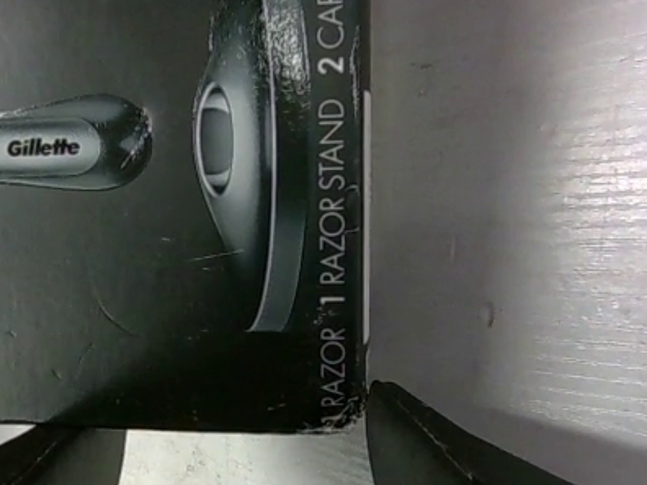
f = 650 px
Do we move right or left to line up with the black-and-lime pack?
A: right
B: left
B

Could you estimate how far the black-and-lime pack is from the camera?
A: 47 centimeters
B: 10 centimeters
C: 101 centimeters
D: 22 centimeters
B

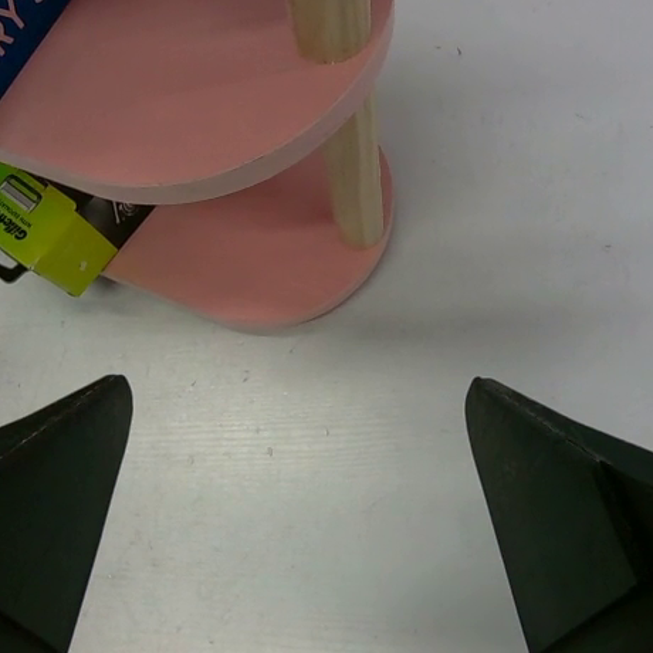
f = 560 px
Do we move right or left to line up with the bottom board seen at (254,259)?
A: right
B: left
B

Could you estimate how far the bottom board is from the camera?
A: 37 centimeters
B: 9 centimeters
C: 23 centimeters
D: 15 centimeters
A

